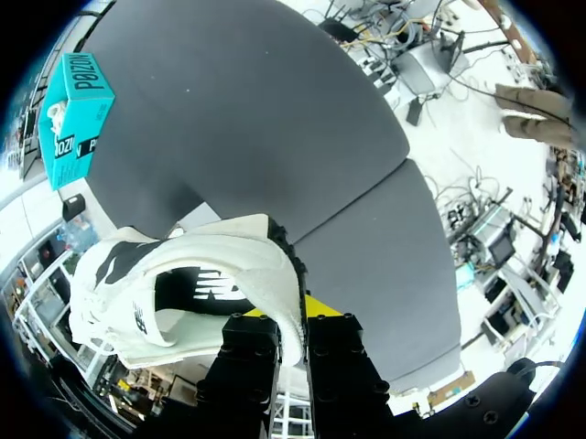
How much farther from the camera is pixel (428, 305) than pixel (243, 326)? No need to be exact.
That's about 0.39 m.

